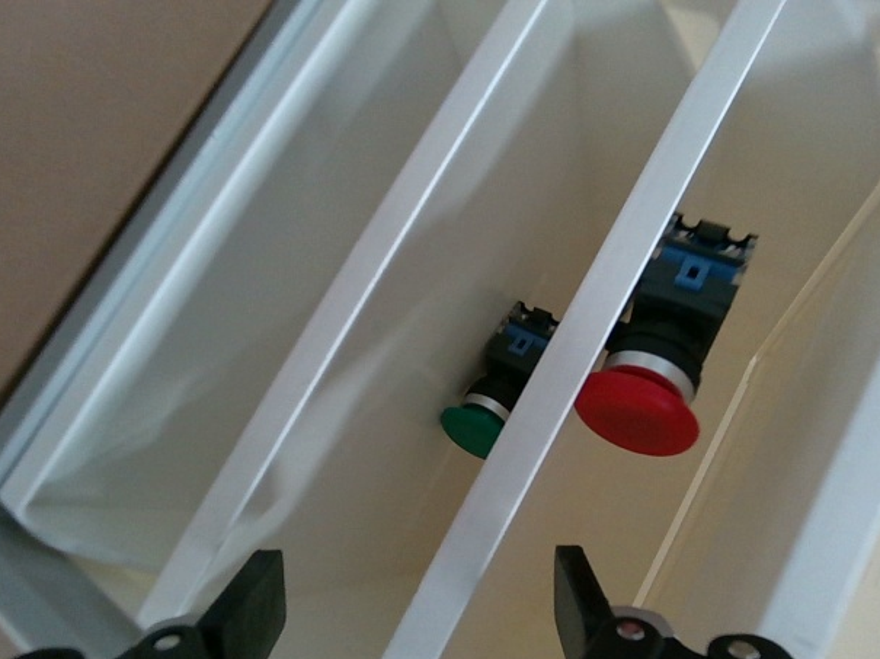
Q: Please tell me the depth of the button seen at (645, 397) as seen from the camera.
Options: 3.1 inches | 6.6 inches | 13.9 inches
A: 6.6 inches
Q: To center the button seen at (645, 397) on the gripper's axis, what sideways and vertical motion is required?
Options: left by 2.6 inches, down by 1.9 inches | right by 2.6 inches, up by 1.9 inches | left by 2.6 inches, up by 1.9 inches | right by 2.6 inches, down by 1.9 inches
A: right by 2.6 inches, up by 1.9 inches
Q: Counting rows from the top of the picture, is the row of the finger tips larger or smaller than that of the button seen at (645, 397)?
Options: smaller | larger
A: larger
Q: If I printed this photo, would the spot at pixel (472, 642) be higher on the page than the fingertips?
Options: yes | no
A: no
